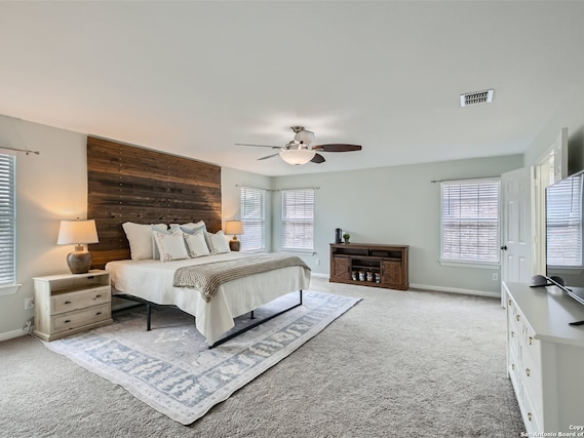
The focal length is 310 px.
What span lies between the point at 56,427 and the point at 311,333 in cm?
230

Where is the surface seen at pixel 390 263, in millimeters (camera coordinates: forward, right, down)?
(5779, 1837, 823)

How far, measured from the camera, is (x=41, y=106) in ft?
9.69

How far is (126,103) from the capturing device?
287 centimetres

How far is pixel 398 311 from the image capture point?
14.4 ft

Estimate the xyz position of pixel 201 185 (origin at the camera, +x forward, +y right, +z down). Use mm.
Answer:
(5647, -1664, -624)

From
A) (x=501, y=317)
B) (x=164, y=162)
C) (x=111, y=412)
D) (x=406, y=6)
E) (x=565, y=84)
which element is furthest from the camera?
(x=164, y=162)

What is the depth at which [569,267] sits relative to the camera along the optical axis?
1.95m

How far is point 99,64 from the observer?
216 cm

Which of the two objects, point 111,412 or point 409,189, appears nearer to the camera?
point 111,412

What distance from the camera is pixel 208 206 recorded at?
5.77m

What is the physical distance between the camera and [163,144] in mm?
4437

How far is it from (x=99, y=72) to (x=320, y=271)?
572 centimetres

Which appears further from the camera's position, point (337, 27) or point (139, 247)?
point (139, 247)

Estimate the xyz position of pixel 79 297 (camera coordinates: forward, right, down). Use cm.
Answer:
(344, -240, 89)

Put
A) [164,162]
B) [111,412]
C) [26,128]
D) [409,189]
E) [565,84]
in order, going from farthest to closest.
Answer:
[409,189] → [164,162] → [26,128] → [565,84] → [111,412]

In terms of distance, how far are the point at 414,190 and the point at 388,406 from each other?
15.0 ft

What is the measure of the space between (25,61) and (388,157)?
4757mm

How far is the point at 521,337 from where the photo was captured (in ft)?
6.30

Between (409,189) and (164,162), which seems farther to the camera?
(409,189)

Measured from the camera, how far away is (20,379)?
2459mm

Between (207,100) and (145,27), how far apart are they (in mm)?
1049

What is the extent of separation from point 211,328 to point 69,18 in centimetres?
257
